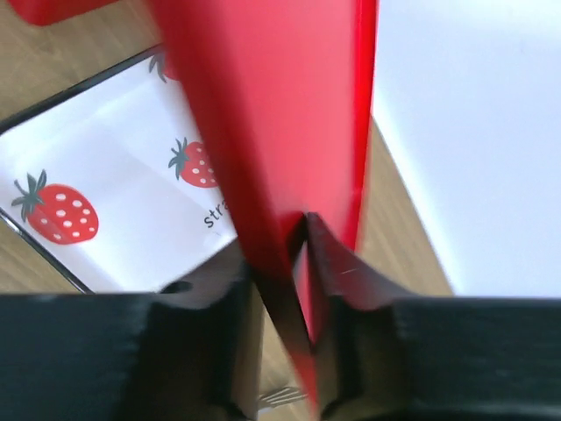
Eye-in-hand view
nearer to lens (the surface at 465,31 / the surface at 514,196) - the surface at 465,31
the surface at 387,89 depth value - 23.1 in
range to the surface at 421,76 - 21.5 in
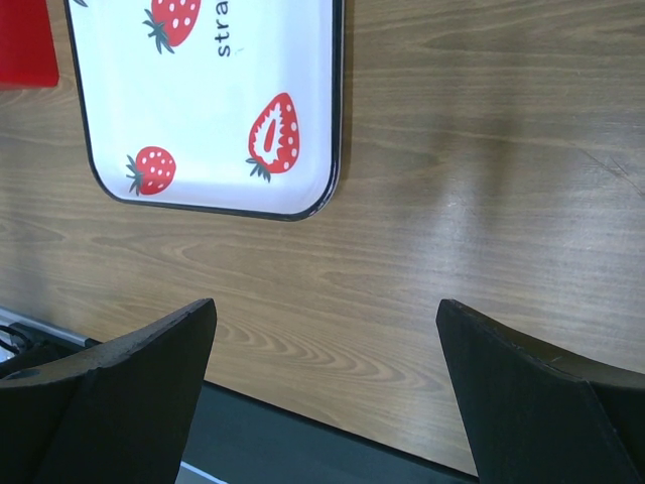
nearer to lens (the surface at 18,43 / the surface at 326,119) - the surface at 326,119
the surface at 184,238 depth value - 15.3 in
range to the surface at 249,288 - 14.6 in
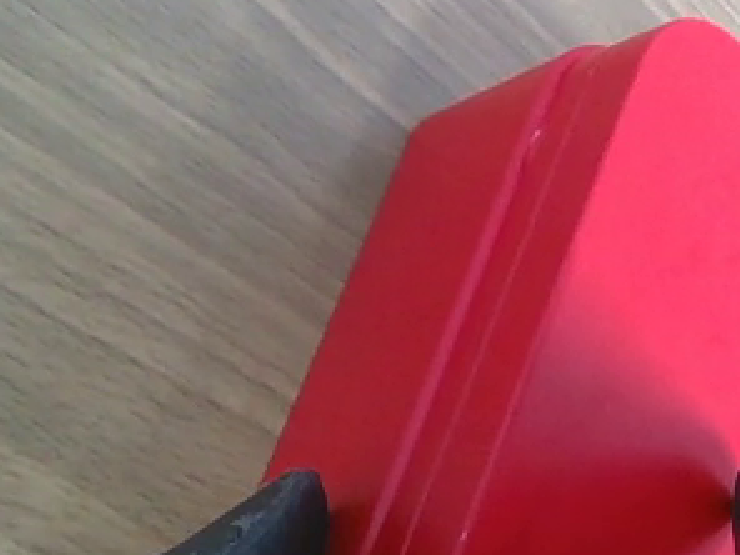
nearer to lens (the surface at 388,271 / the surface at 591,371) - the surface at 591,371
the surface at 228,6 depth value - 7.7 in
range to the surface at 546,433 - 5.1 in
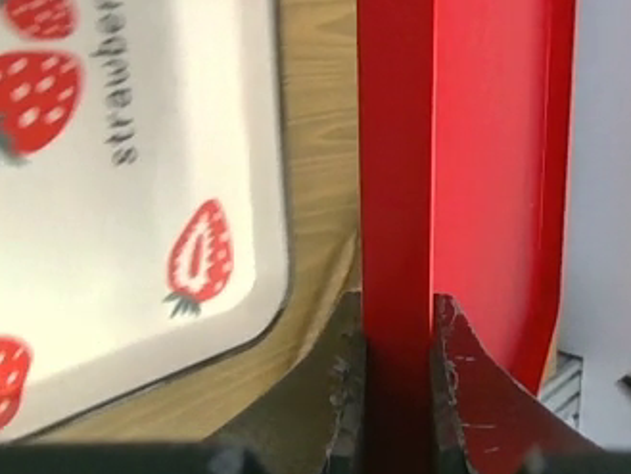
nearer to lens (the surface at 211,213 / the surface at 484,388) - the surface at 484,388
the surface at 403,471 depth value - 4.7 in
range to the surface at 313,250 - 20.7 in
